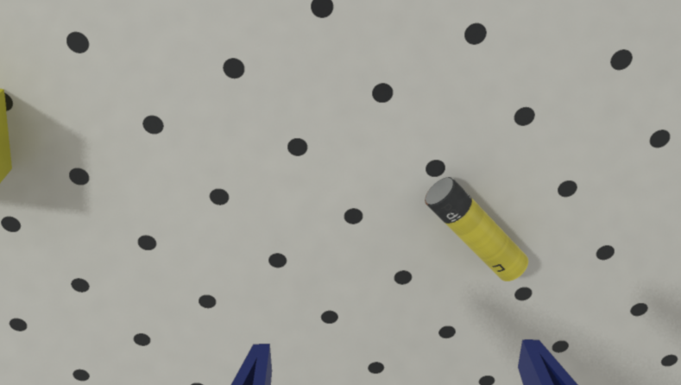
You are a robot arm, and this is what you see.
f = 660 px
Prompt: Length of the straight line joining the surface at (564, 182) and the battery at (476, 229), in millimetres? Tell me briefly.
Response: The distance separating the surface at (564, 182) and the battery at (476, 229) is roughly 41 millimetres.

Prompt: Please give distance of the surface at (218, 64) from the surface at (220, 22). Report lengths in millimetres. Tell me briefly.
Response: The surface at (218, 64) and the surface at (220, 22) sit about 15 millimetres from each other.

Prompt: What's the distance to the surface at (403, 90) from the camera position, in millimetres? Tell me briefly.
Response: Looking through the camera, the surface at (403, 90) is about 240 millimetres away.

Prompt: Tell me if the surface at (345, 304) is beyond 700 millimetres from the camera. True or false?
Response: false

